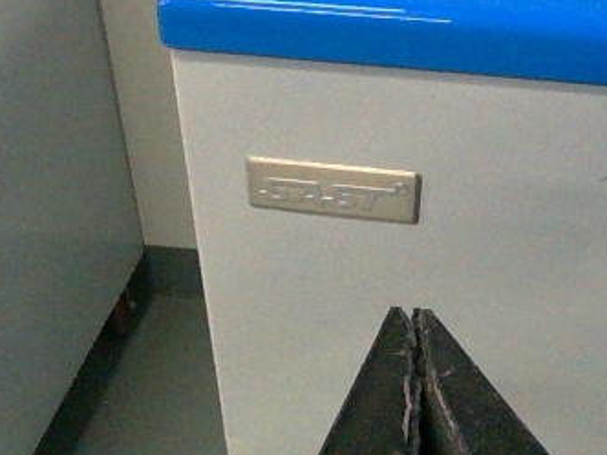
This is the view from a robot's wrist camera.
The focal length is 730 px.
[INFO] sensor-to-point at [245, 437] distance: 41 cm.
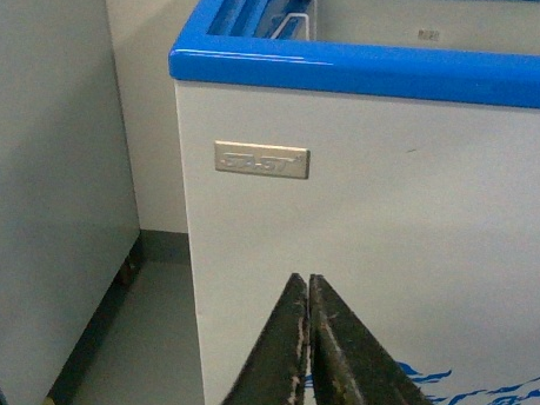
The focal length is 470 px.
[INFO] sensor-to-point at [267, 371] distance: 7 cm.
